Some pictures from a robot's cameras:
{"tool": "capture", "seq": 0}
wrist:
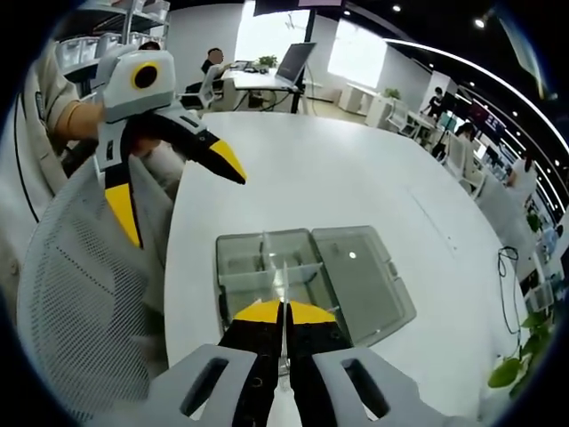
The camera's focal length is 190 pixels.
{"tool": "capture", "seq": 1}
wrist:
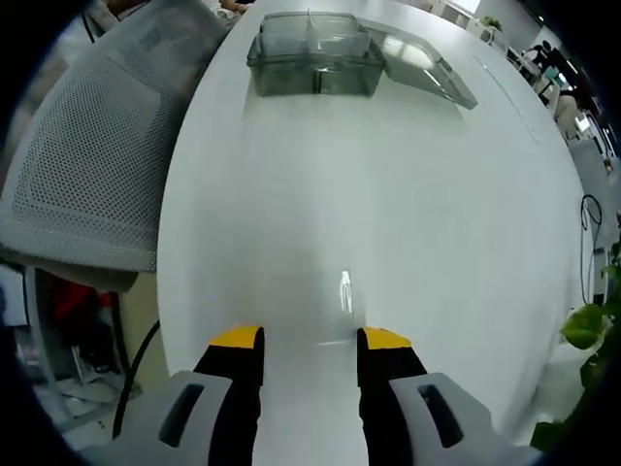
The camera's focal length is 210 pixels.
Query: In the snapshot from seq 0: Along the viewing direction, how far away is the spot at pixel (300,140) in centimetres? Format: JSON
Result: {"value_cm": 52.4}
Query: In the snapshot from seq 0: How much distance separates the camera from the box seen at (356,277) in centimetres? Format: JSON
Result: {"value_cm": 22.3}
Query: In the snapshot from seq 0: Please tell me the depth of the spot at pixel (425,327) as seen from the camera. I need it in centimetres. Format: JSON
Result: {"value_cm": 19.8}
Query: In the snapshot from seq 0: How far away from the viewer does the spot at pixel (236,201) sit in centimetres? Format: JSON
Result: {"value_cm": 31.8}
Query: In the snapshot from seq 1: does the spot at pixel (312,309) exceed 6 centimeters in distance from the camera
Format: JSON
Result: {"value": true}
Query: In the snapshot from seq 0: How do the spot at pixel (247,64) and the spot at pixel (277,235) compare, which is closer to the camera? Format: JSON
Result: {"value": "spot at pixel (277,235)"}
